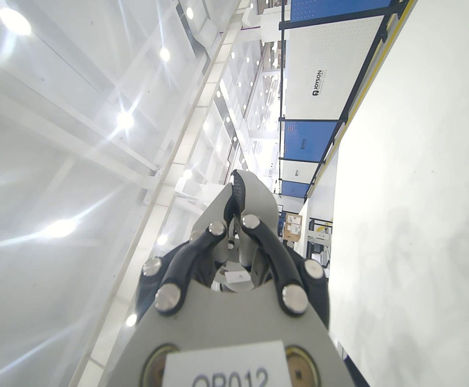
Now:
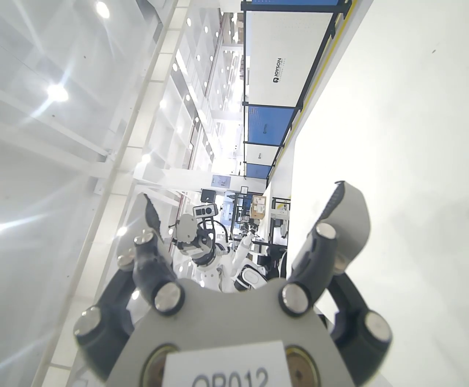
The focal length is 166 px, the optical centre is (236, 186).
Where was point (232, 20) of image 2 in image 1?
[273, 49]
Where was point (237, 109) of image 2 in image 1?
[274, 127]
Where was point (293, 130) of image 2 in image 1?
[336, 145]
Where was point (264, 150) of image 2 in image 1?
[302, 166]
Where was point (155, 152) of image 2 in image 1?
[195, 168]
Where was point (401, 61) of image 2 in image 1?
out of view
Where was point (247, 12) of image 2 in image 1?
[286, 32]
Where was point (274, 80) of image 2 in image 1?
[314, 93]
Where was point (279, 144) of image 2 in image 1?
[319, 160]
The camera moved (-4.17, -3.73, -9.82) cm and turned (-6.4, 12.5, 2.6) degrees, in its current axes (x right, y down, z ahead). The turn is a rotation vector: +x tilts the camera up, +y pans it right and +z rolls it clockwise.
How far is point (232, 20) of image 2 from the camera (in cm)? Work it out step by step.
In image 1: (273, 49)
Lens distortion: small
Without the rotation = (273, 49) rotated by (6.4, -12.5, -2.6) degrees = (231, 17)
Disparity in y = 17 - 20 = -3 px, too small to triangulate
Depth by eye: about 709.5 cm
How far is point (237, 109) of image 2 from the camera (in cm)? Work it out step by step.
In image 1: (274, 127)
Lens distortion: small
Without the rotation = (274, 127) rotated by (6.4, -12.5, -2.6) degrees = (235, 106)
Disparity in y = 106 - 109 = -3 px, too small to triangulate
Depth by eye: about 662.8 cm
